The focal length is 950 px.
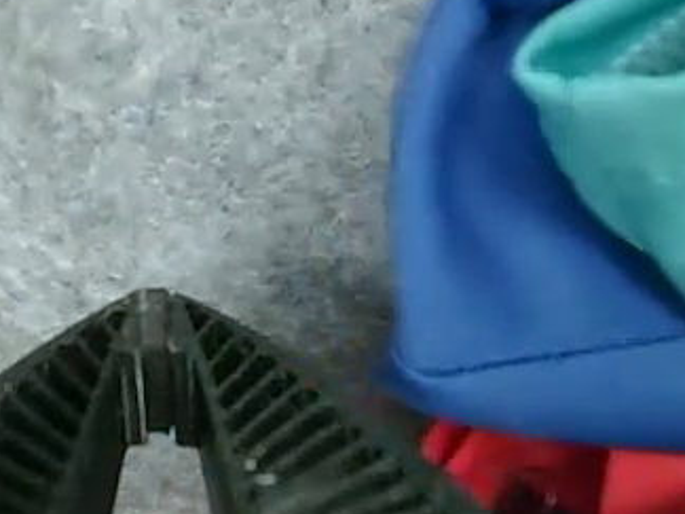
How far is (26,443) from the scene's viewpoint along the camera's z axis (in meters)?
0.100

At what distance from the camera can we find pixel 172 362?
0.122 m

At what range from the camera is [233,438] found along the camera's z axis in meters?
0.104

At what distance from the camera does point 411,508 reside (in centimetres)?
9.5

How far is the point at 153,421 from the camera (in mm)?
124

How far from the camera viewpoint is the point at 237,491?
0.096 meters

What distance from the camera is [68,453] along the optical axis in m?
0.102

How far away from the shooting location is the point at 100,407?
111 millimetres

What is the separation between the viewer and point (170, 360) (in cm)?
12.2
